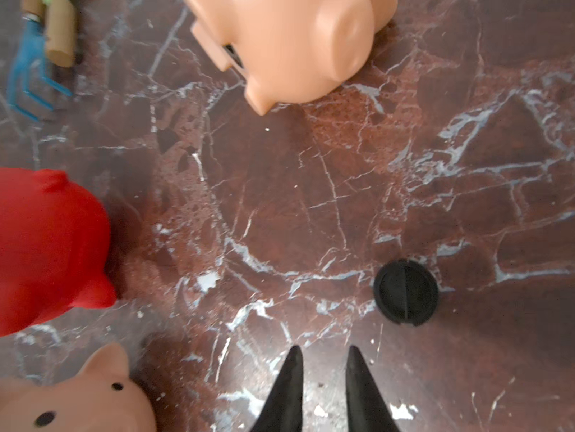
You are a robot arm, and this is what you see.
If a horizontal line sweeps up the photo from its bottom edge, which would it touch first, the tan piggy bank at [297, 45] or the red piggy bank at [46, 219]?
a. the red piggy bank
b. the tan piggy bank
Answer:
a.
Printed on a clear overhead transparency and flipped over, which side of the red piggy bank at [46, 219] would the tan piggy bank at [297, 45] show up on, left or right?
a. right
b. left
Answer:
b.
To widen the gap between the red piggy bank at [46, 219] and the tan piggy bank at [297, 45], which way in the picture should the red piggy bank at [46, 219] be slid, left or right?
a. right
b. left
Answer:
b.
